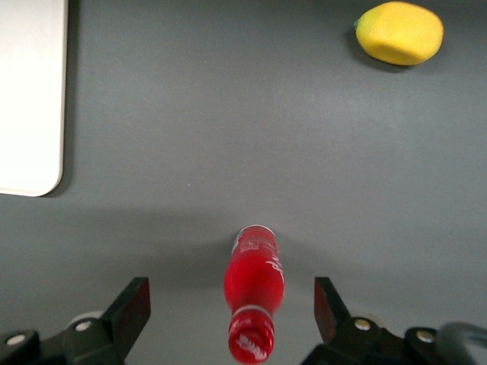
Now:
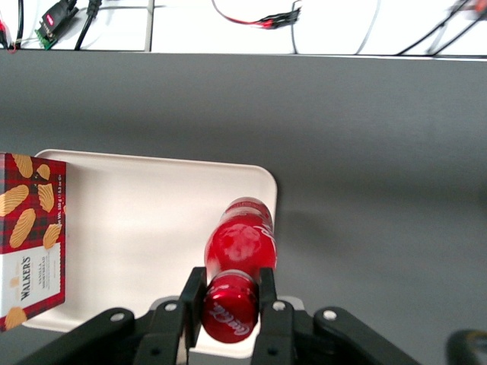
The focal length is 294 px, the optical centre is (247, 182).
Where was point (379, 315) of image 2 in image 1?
[195, 147]
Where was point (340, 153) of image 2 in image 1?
out of view
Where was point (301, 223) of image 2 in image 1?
[103, 36]
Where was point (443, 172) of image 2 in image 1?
out of view
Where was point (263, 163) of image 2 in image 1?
out of view
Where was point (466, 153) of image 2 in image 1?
out of view
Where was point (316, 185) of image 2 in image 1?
out of view
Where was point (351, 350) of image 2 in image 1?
on the gripper
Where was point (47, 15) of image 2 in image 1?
out of view
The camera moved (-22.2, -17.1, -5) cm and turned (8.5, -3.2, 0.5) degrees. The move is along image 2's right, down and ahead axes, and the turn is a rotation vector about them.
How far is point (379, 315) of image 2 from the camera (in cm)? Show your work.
Match in image 1: (195, 147)
Lens distortion: small
Without the rotation = (195, 147) rotated by (-8.5, 3.2, -0.5) degrees = (212, 191)
Disparity in x = 212 − 379 = -167 px
Pixels from centre = 212 − 247 = -35 px
Depth = (focal length × move right − pixels from centre × move ahead) ÷ disparity = (294 × (-22.2) − (-35) × (-5)) ÷ (-167) = (-6526.8 − 175) ÷ (-167) = -6701.8 ÷ (-167) = 40.1 cm
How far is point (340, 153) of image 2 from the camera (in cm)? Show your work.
Match in image 1: out of view, so can't triangulate
Estimated depth ≈ 41.1 cm
